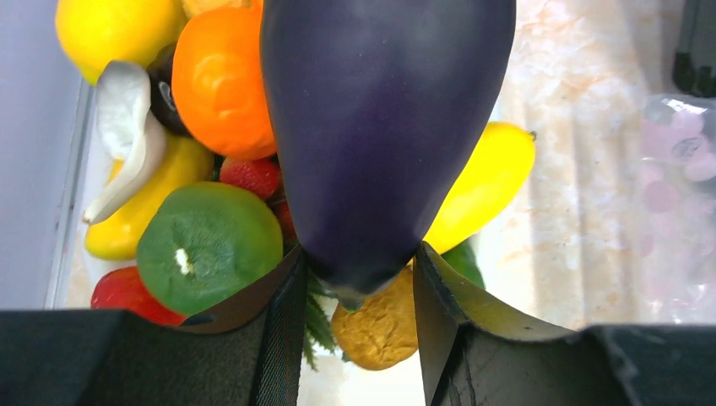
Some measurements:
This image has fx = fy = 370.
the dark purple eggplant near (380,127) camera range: 9.4 centimetres
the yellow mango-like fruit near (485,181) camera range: 20.0 centimetres
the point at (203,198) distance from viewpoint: 18.0 centimetres
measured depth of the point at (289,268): 11.4 centimetres
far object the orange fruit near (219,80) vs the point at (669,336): the orange fruit near (219,80)
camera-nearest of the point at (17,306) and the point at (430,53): the point at (430,53)
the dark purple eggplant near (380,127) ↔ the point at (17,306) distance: 50.7 centimetres
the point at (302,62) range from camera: 8.9 centimetres
